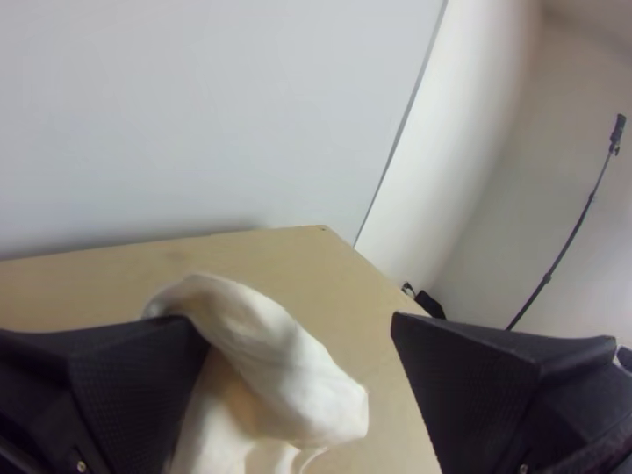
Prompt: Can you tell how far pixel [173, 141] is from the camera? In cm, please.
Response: Roughly 43.5 centimeters.

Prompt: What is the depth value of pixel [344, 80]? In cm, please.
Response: Roughly 57.6 centimeters.

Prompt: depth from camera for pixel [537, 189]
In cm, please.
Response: Roughly 122.7 centimeters.

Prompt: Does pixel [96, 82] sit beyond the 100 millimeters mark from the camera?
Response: Yes.

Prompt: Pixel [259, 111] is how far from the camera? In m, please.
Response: Roughly 0.504 meters.

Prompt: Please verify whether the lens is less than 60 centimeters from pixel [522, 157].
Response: No.

